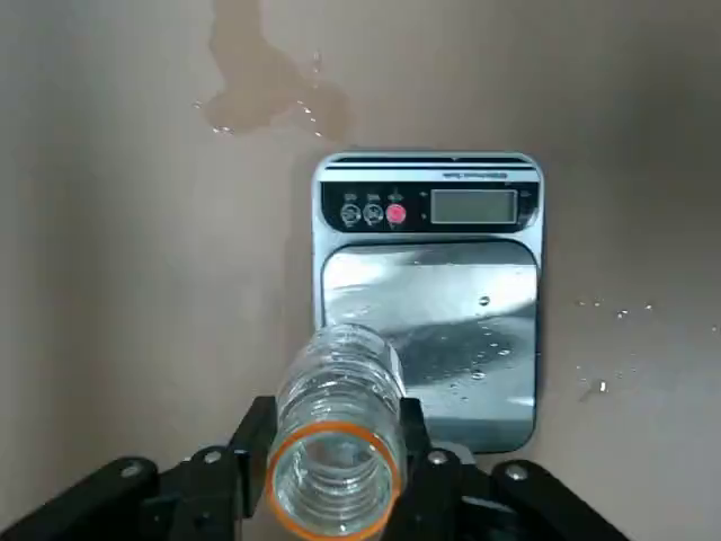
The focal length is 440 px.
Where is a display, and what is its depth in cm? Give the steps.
Pixel: (474, 206)
Edge pixels: (432, 207), (516, 207)
Span in pixels = 516 − 432 = 84 px
Actual span ≈ 5.4 cm
Distance = focal length × actual span ÷ span in pixels = 440 × 5.4 ÷ 84 = 28.3 cm
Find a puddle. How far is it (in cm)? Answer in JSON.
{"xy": [265, 85], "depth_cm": 29.0}
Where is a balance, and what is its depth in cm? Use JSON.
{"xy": [428, 304], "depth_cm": 27.3}
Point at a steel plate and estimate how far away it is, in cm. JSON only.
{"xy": [462, 327], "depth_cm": 27.4}
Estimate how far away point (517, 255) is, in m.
0.272
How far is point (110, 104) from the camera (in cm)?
29.1
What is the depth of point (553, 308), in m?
0.310
